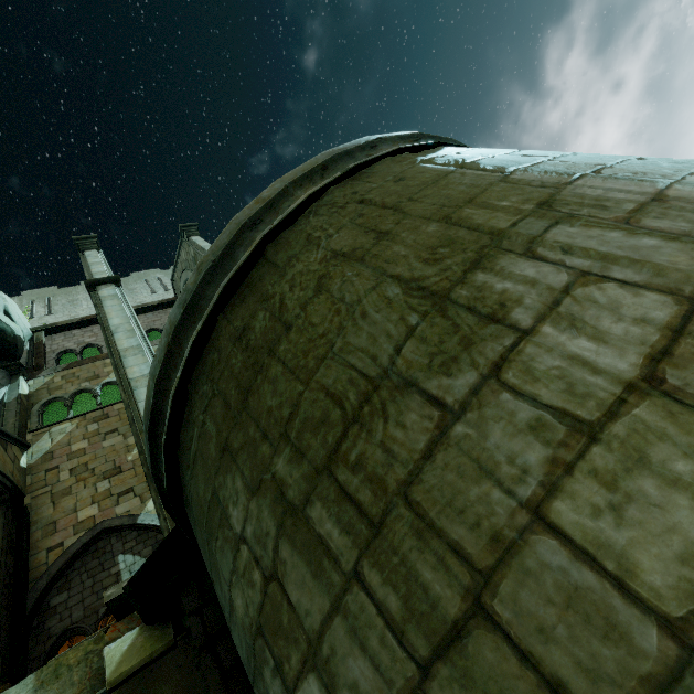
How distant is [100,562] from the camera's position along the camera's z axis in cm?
913

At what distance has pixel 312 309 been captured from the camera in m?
2.07

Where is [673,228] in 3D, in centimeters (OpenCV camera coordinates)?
(130, -47, 141)

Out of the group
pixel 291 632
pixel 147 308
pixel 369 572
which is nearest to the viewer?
pixel 369 572

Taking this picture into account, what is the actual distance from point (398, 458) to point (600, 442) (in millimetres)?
673

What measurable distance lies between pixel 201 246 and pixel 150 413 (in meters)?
14.4

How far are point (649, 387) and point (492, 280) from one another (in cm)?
69

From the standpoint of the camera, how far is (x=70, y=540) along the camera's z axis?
9.55 m

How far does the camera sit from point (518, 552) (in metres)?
1.07

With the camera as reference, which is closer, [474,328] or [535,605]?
[535,605]

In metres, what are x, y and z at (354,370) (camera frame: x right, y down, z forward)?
(0.04, 0.11, 1.71)

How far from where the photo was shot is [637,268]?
4.34 feet

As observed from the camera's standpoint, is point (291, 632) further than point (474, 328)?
Yes

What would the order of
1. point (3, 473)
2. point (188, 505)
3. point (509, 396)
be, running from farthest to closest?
point (3, 473), point (188, 505), point (509, 396)

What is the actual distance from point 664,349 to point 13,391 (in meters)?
18.9

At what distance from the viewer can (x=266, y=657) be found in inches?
71.8

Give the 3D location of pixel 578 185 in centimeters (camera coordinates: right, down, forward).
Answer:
(120, -84, 184)

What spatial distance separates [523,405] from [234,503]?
1722mm

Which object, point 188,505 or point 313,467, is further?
point 188,505

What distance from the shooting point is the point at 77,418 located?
1348 cm

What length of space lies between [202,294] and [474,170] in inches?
84.5

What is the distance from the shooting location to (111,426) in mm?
13170

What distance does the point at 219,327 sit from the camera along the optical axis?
8.65ft
